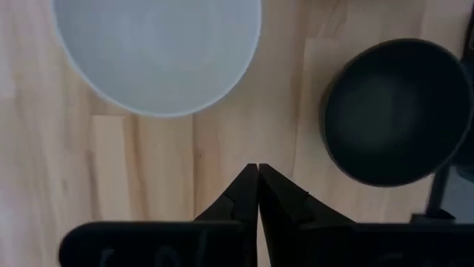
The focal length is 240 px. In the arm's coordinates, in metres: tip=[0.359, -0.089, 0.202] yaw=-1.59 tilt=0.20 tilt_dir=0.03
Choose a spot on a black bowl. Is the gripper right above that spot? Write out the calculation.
Black bowl: pixel (396, 111)
Where the gripper would land: (248, 127)
Error right in the image ≈ 0.187 m
Error up in the image ≈ 0.021 m
Image right, in the arm's axes = (cos(yaw), sin(yaw)) = (cos(-1.59), sin(-1.59)) = (-0.019, -1.000)
Image up, in the arm's axes = (-sin(yaw), cos(yaw)) = (1.000, -0.019)
Move = error right × image right + error up × image up = 0.187 × (-0.019, -1.000) + 0.021 × (1.000, -0.019) = (0.017, -0.187) m
Goal = tip + move = (0.359, -0.089) + (0.017, -0.187) = (0.376, -0.276) m
Length of the move = √(0.017² + (-0.187)²) = 0.188 m
Lined up (within 0.02 m)? 0.188 ≥ 0.02, so no
